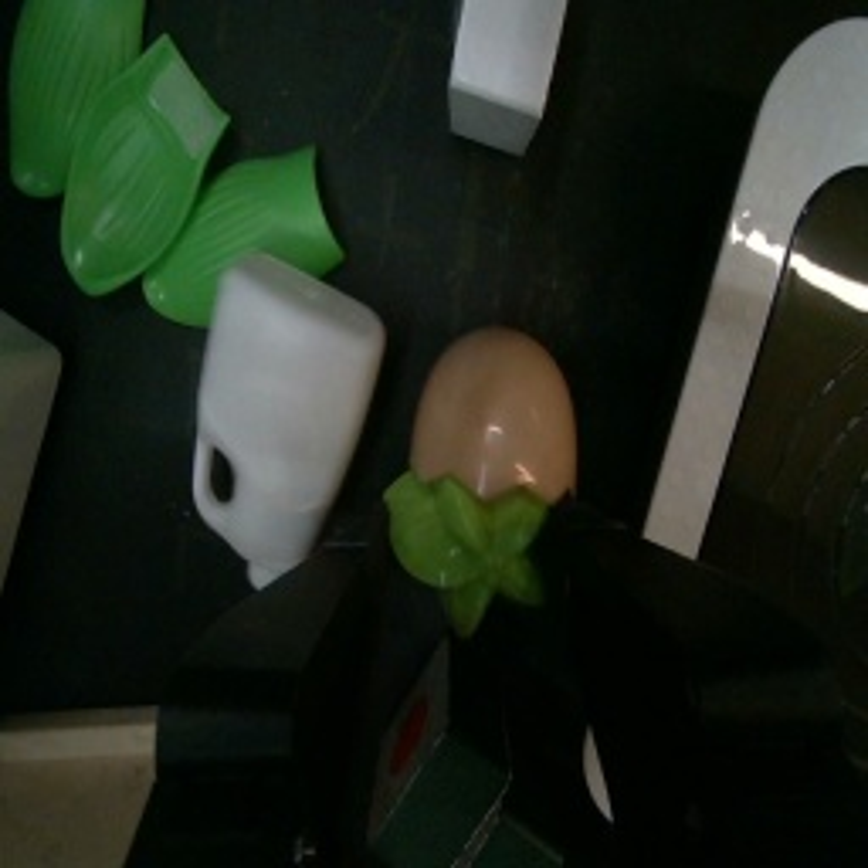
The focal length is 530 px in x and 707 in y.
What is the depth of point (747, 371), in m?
0.118
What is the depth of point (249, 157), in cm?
14.5
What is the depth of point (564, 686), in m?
0.170
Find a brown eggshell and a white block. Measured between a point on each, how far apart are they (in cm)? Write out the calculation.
Brown eggshell: at (496, 415), depth ≈ 12.3 cm
White block: at (503, 49), depth ≈ 10.7 cm
Difference in the image plane ≈ 5.5 cm
Depth difference = 12.3 − 10.7 = 1.6 cm
Distance = √(difference in the image plane² + depth difference²) = √(5.5² + 1.6²) = 5.7 cm
